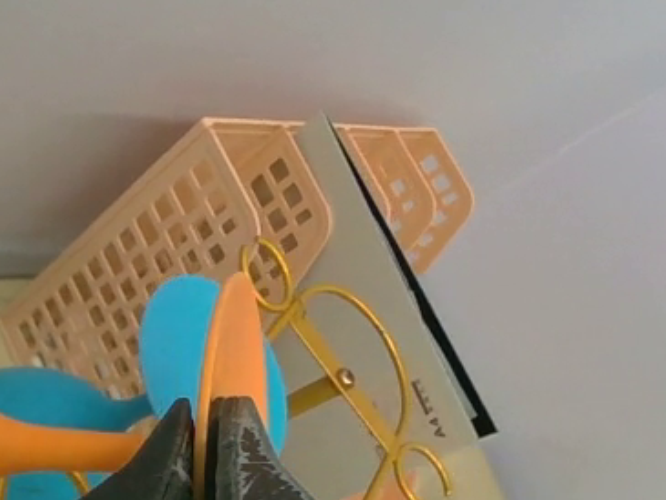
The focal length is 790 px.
| depth of the surface at x=555, y=477 (cm) | 107 |
| depth of the surface at x=364, y=108 (cm) | 69 |
| depth of the surface at x=559, y=254 (cm) | 108 |
| depth of the surface at x=435, y=422 (cm) | 48 |
| depth of the surface at x=70, y=409 (cm) | 31 |
